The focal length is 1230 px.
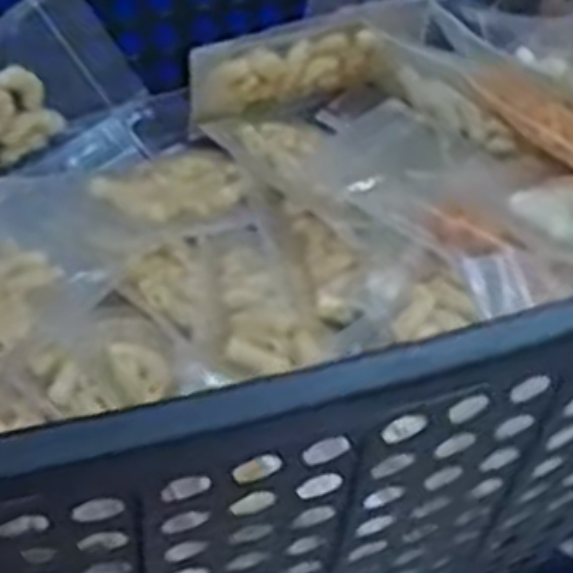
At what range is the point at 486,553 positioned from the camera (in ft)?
1.667

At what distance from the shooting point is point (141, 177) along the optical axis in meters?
0.671

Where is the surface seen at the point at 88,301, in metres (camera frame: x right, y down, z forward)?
(-0.095, 0.007, 0.596)

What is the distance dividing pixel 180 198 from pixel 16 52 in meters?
0.133

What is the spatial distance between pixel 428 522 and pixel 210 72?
13.89 inches

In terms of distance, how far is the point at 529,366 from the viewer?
0.357m

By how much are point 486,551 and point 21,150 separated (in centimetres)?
37.7

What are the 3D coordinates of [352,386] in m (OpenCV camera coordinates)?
(0.017, 0.026, 0.316)

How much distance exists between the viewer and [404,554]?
46.6 cm

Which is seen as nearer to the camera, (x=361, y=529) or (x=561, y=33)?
(x=361, y=529)

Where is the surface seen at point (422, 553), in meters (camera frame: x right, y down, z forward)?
(0.053, 0.103, 0.474)

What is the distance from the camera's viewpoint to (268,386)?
31.5 centimetres

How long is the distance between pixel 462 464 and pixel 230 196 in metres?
0.322

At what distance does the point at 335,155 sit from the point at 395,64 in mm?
106

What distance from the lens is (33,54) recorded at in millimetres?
708

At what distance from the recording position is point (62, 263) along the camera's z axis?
612mm

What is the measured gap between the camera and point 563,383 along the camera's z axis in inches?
15.03

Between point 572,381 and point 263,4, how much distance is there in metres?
0.414

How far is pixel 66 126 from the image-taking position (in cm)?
73.6
